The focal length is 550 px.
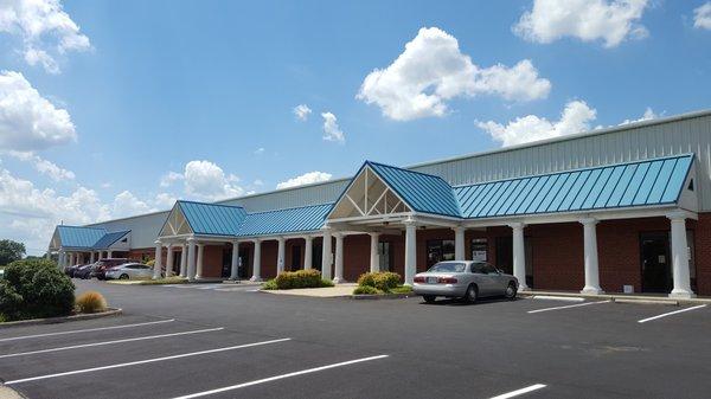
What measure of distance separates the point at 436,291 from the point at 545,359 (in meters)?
9.83

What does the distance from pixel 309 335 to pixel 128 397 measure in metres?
4.91

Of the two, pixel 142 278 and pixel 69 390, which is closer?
pixel 69 390

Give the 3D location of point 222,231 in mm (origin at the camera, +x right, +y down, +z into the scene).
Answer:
(-9901, 2376, 41188)

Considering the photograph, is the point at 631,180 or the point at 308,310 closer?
the point at 308,310

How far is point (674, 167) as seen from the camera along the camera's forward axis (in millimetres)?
21203

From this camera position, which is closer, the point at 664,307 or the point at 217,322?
the point at 217,322

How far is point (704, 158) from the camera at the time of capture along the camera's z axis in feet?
70.6

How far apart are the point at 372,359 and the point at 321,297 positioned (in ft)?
43.1

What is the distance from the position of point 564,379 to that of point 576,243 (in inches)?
728

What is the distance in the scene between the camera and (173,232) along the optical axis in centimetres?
4159

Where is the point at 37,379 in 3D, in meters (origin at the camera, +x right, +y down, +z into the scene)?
(-4.44, 2.52, 7.75)

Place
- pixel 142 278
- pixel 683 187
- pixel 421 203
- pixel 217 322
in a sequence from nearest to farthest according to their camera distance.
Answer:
1. pixel 217 322
2. pixel 683 187
3. pixel 421 203
4. pixel 142 278

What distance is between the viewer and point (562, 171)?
1019 inches

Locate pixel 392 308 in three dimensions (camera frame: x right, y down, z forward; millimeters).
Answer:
(1154, 3369, 17141)

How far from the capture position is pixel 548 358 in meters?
8.54

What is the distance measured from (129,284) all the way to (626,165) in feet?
94.3

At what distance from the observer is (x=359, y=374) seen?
7441mm

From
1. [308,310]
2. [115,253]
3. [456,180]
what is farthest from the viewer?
[115,253]

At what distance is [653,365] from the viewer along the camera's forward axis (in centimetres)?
798

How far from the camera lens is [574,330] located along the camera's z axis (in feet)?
38.2

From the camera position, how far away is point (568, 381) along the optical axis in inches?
273

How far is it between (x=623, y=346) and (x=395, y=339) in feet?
13.2
